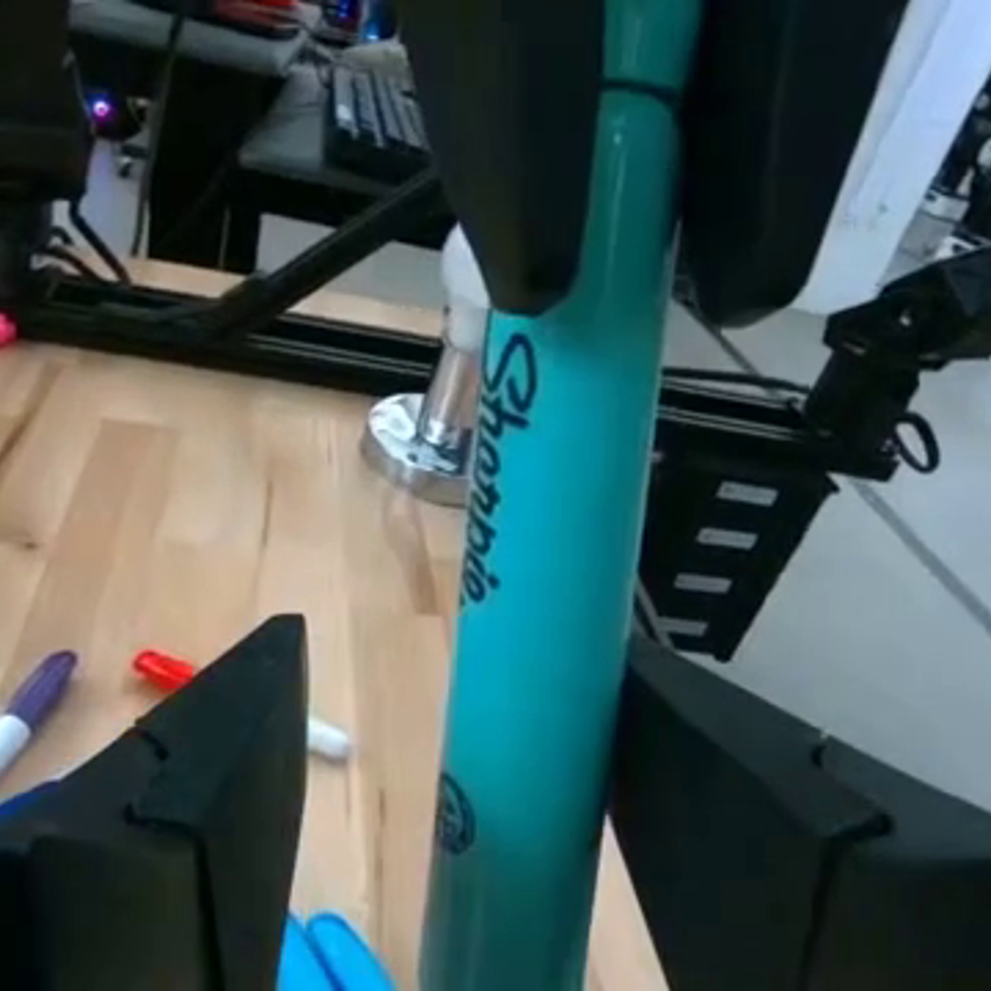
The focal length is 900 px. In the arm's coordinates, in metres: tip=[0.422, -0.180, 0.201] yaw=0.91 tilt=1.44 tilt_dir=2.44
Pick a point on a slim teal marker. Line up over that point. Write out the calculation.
Slim teal marker: pixel (546, 472)
Spot straight below the gripper: (458, 659)
Offset right in the picture: about -0.002 m
Offset up in the picture: about -0.012 m, ignoring height (the point only appears above the landing spot because of the viewpoint)
Picture right, in the arm's axes = (cos(yaw), sin(yaw)) = (cos(0.91), sin(0.91)) = (0.614, 0.790)
Picture up, in the arm's axes = (-sin(yaw), cos(yaw)) = (-0.790, 0.614)
Move = offset right * picture right + offset up * picture up = -0.002 * (0.614, 0.790) + (-0.012) * (-0.790, 0.614) = (0.008, -0.009) m
Target = tip + move = (0.422, -0.180) + (0.008, -0.009) = (0.430, -0.189) m
Distance to move = sqrt(0.008^2 + (-0.009)^2) = 0.012 m
Already lined up (within 0.02 m)? 0.012 < 0.02, so yes
